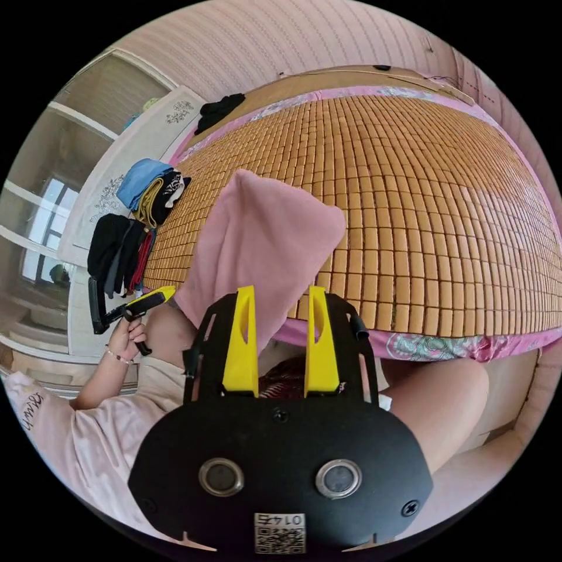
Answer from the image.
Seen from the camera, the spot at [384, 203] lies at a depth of 22.3 cm.
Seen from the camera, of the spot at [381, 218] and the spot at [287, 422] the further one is the spot at [381, 218].
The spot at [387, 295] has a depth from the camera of 20.2 cm.
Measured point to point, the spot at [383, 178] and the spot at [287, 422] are 35.9 cm apart.
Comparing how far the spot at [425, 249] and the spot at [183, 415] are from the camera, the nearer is the spot at [183, 415].
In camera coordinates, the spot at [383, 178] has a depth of 23.0 cm.
